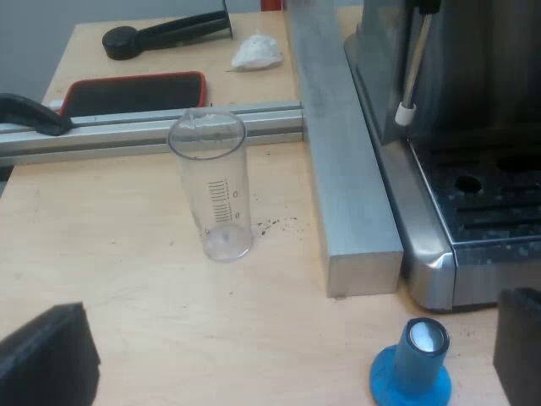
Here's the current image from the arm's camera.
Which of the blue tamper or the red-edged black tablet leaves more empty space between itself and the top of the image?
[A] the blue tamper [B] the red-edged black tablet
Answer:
A
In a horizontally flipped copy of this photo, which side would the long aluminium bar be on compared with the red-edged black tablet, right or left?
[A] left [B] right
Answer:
A
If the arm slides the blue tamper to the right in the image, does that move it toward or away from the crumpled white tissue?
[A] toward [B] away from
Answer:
B
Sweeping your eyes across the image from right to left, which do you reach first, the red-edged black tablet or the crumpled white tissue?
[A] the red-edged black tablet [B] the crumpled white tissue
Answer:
B
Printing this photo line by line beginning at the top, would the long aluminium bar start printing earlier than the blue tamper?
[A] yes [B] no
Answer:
A
